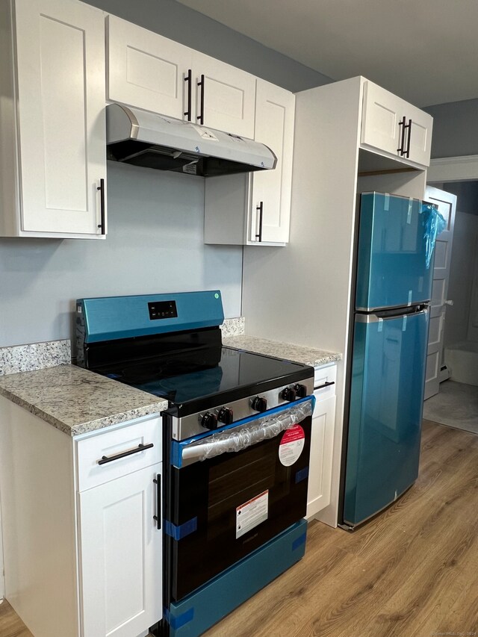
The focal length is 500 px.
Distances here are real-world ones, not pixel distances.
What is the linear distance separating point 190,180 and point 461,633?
90.8 inches

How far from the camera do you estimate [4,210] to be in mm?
1719

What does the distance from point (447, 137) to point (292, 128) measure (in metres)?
1.84

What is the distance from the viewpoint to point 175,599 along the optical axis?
1.76 meters

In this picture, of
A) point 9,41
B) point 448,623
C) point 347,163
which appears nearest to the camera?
point 9,41

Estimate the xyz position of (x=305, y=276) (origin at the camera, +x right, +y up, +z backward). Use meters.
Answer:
(0.34, 0.22, -2.59)

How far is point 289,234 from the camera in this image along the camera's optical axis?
2643mm

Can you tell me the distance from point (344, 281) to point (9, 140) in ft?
5.04

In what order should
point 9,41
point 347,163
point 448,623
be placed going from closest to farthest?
point 9,41, point 448,623, point 347,163

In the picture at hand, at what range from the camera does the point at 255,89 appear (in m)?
2.31

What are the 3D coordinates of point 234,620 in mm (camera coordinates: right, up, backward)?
(-16, -1187, -1950)

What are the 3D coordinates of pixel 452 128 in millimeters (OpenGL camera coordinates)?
(1614, 1431, -3748)

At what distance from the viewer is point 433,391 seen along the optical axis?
4.79m

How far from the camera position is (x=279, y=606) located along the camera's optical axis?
6.66ft

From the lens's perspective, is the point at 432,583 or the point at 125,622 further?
the point at 432,583

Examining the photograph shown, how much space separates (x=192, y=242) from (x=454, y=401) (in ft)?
10.8

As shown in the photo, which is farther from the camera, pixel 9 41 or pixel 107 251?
pixel 107 251

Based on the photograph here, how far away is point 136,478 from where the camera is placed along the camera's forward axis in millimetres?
1635

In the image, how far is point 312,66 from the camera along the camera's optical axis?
3141mm

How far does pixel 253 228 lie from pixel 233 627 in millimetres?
1726

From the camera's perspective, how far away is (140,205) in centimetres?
232

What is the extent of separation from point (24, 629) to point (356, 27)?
313 cm

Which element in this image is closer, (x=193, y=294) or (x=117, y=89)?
(x=117, y=89)
